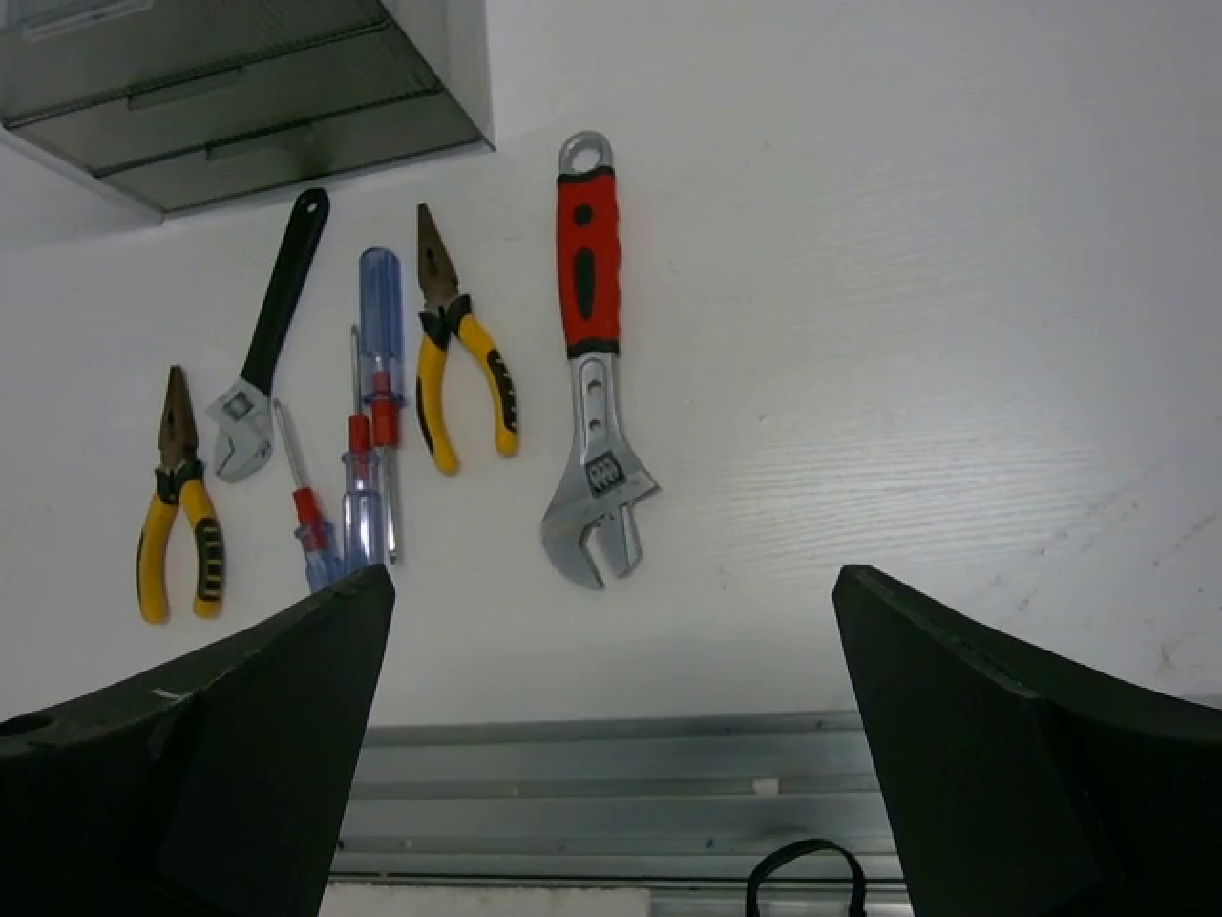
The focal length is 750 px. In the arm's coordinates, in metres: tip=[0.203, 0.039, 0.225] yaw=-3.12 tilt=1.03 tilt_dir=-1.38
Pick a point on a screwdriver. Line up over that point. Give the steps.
Screwdriver: at (379, 266)
Spot straight below the gripper: (744, 583)
Error right in the picture ≈ -0.202 m
Error up in the picture ≈ 0.184 m
Picture right, in the arm's axes = (cos(yaw), sin(yaw)) = (cos(-3.12), sin(-3.12)) = (-1.000, -0.022)
Picture up, in the arm's axes = (-sin(yaw), cos(yaw)) = (0.022, -1.000)
Move = error right * picture right + error up * picture up = -0.202 * (-1.000, -0.022) + 0.184 * (0.022, -1.000) = (0.206, -0.180) m
Target = tip + move = (0.203, 0.039) + (0.206, -0.180) = (0.409, -0.141) m
Distance to move = sqrt(0.206^2 + (-0.180)^2) = 0.274 m
Lined up to begin with (within 0.02 m)? 0.274 >= 0.02, so no
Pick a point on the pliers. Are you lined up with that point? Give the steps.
Pliers: at (447, 316)
Spot straight below the gripper: (744, 583)
Error right in the picture ≈ -0.159 m
Error up in the picture ≈ 0.150 m
Picture right, in the arm's axes = (cos(yaw), sin(yaw)) = (cos(-3.12), sin(-3.12)) = (-1.000, -0.022)
Picture up, in the arm's axes = (-sin(yaw), cos(yaw)) = (0.022, -1.000)
Move = error right * picture right + error up * picture up = -0.159 * (-1.000, -0.022) + 0.150 * (0.022, -1.000) = (0.162, -0.147) m
Target = tip + move = (0.203, 0.039) + (0.162, -0.147) = (0.365, -0.108) m
Distance to move = sqrt(0.162^2 + (-0.147)^2) = 0.219 m
Lined up (within 0.02 m)? 0.219 >= 0.02, so no
